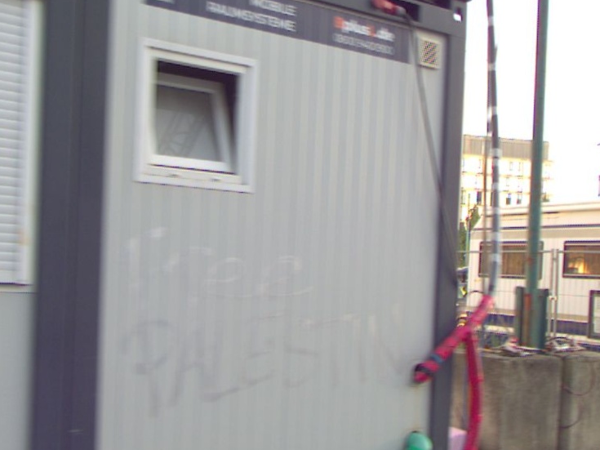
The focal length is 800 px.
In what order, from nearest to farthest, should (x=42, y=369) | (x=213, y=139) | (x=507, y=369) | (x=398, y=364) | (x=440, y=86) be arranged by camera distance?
1. (x=42, y=369)
2. (x=213, y=139)
3. (x=398, y=364)
4. (x=440, y=86)
5. (x=507, y=369)

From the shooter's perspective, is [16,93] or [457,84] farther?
[457,84]

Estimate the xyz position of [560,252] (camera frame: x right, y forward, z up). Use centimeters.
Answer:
(426, 1378, -47)

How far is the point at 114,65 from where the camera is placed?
3.68 metres

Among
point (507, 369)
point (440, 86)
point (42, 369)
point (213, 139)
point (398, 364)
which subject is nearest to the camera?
point (42, 369)

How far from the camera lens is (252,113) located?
13.5 ft

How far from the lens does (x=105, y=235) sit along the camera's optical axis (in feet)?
11.9

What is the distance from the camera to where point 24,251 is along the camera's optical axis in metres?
3.37

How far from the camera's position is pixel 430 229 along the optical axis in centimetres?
483

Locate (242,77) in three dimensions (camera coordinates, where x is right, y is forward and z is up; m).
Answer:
(-0.30, 4.09, 0.70)

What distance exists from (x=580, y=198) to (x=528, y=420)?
8.33 metres

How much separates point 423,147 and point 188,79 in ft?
4.70

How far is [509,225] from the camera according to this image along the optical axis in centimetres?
1475

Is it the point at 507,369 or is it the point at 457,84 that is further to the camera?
the point at 507,369

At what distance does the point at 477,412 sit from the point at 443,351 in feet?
3.29

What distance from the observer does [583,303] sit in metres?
13.3

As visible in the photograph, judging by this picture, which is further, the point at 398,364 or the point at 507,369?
the point at 507,369

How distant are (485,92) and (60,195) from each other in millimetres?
3357

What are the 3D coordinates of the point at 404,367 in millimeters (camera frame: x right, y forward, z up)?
(600, 4702, -802)

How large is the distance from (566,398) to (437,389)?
1.61 m

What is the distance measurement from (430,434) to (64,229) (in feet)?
8.40

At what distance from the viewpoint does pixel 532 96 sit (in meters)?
6.22

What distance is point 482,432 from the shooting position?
5.60 meters
